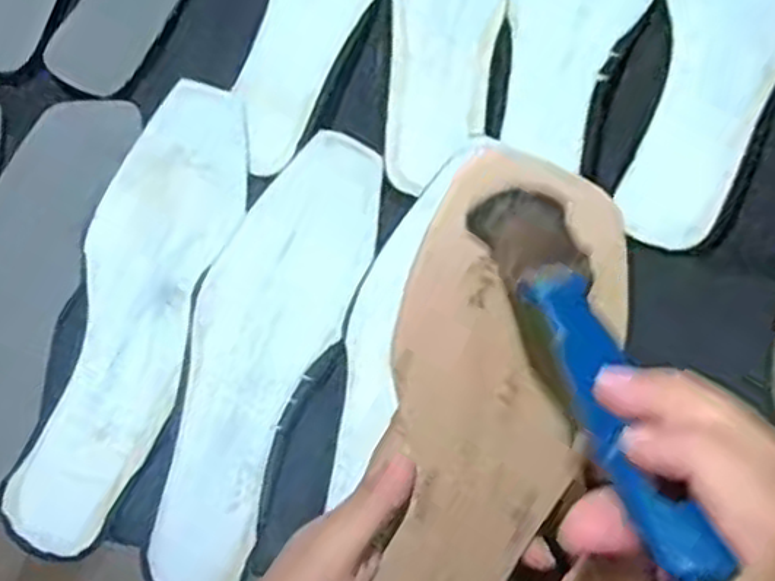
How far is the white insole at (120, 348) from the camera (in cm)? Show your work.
Edges: (213, 90), (44, 555)
Actual size ≈ 28.2 cm
Apparent size = √((213 - 44)² + (555 - 90)²) = 495 px
Focal length ≈ 890 px
Distance = focal length · actual size / apparent size = 890 · 28.2 / 495 = 50.7 cm
